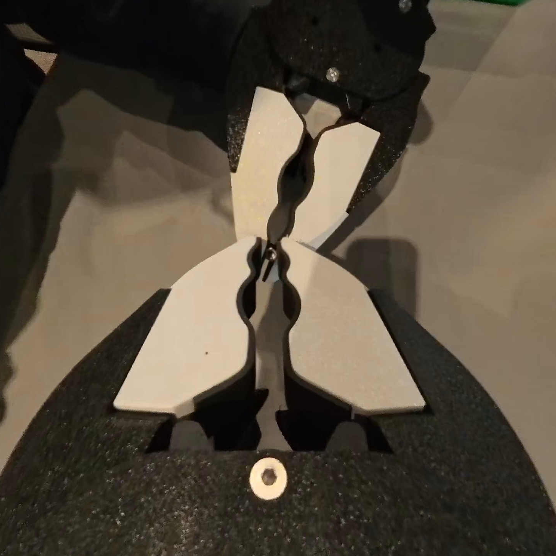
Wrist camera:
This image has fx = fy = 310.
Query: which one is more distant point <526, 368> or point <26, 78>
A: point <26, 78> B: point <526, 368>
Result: A
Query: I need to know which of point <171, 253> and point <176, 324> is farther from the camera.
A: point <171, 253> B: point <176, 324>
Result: A
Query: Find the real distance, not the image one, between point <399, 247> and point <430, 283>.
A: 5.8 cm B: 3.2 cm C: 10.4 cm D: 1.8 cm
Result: B
